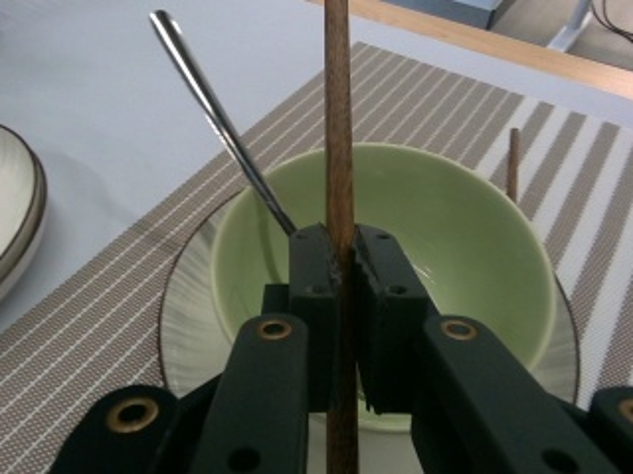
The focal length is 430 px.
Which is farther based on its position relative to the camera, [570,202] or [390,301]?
[570,202]

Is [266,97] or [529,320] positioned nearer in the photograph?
[529,320]

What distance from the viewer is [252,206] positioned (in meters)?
0.18

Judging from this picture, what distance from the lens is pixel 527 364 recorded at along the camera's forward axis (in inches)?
5.22

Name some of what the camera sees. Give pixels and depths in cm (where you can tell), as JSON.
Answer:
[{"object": "thin silver metal spoon", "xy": [214, 109], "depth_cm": 17.3}, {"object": "slim brown wooden chopstick", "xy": [339, 119]}, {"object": "pale green ceramic bowl", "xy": [436, 228], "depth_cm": 20.2}]

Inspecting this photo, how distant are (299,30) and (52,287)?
0.31 m

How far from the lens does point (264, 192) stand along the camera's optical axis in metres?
0.18

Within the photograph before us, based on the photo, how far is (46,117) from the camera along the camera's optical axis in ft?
1.08

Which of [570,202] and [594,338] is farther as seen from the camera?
[570,202]

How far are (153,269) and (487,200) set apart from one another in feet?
0.58

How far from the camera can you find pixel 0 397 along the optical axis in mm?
197

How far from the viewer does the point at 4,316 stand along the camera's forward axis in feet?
0.73

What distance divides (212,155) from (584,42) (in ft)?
5.97

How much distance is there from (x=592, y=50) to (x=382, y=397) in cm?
193.9

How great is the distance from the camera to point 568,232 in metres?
0.26

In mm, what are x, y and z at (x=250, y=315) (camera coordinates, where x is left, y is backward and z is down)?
(27, -176, 32)

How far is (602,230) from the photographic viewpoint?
0.843 feet

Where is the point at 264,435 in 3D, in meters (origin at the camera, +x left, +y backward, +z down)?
(0.006, -0.049, 0.023)
